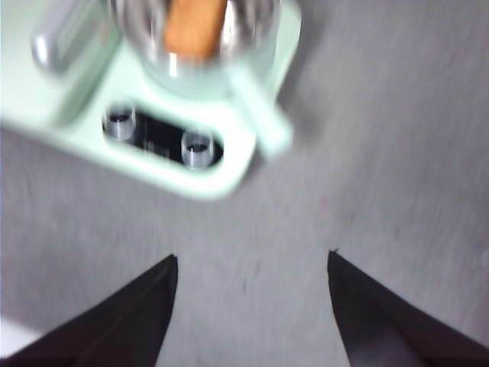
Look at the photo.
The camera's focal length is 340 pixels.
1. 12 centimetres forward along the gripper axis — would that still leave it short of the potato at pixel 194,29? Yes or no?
yes
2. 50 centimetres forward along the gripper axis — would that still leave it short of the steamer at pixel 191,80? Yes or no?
no
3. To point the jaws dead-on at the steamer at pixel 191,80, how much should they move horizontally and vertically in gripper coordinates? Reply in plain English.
To center the steamer at pixel 191,80 on the tool axis, the gripper moves 2.2 inches left and 1.8 inches up.
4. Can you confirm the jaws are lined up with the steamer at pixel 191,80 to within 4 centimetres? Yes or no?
no
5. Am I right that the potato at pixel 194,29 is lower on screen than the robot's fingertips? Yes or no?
No.
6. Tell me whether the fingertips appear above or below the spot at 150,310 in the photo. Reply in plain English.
In the photo, the fingertips are above the spot at 150,310.
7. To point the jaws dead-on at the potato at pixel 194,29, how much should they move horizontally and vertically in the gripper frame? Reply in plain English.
In the gripper's own frame, pointing the fingers straight at the potato at pixel 194,29 calls for a shift of 2.0 inches left and 3.5 inches up.
